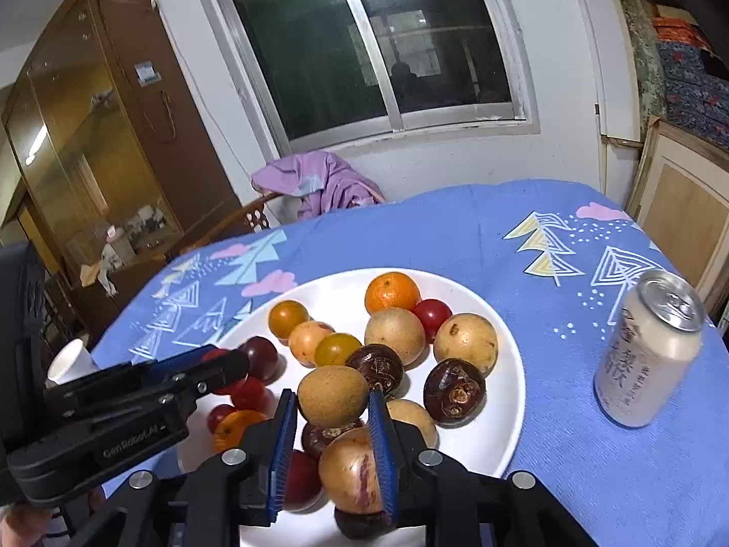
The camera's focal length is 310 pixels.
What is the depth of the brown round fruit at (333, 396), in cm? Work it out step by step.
Actual size ≈ 2.6 cm
Edges: (329, 365), (338, 428)
Apparent size = √((338 - 329)² + (428 - 365)²) = 64 px
Depth = focal length × actual size / apparent size = 310 × 2.6 / 64 = 12.6 cm
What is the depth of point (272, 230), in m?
0.565
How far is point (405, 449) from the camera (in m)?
0.084
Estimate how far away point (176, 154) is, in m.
1.032
